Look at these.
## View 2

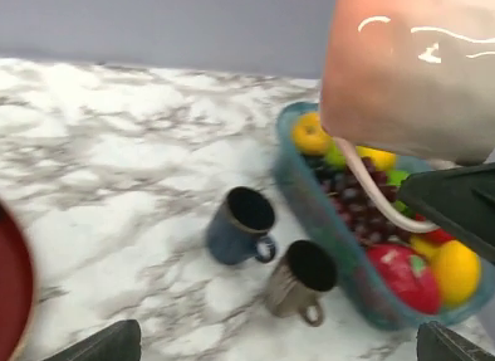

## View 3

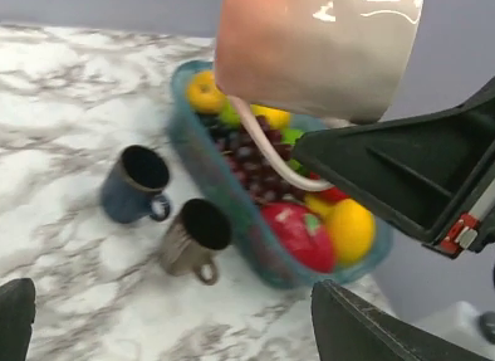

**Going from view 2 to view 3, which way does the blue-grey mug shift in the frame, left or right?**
left

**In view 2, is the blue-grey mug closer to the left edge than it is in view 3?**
no

